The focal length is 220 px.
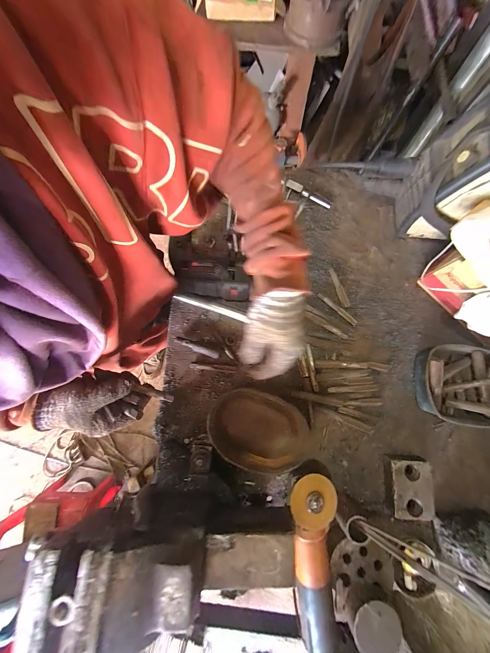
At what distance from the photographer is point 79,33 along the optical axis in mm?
116

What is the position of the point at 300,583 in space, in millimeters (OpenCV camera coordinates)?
(90, 419, 353)

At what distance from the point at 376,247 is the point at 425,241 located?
0.11 metres

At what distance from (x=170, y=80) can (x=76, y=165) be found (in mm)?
98

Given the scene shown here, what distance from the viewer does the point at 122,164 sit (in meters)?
0.19

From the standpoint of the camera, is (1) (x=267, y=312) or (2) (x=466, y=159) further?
(2) (x=466, y=159)

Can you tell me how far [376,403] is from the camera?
0.46 meters

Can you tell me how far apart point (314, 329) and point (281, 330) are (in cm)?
23.1

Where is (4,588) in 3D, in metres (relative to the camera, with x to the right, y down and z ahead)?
(-0.772, 0.844, 0.707)

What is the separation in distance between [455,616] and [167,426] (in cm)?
111.4

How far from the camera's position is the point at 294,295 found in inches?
10.90

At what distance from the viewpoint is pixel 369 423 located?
446 millimetres

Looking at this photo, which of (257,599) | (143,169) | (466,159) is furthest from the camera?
(257,599)

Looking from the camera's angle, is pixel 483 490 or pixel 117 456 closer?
pixel 483 490

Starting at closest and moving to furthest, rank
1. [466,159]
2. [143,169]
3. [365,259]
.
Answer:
1. [143,169]
2. [466,159]
3. [365,259]

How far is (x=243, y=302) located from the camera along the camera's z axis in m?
0.52

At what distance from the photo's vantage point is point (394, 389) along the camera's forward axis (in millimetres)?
466

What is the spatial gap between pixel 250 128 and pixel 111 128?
0.14m

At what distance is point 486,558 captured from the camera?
0.34 meters

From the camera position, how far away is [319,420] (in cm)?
46.2

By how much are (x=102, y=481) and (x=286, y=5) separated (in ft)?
6.80

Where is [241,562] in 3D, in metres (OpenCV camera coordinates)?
(-0.005, 0.325, 0.300)

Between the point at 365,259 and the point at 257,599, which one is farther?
the point at 257,599
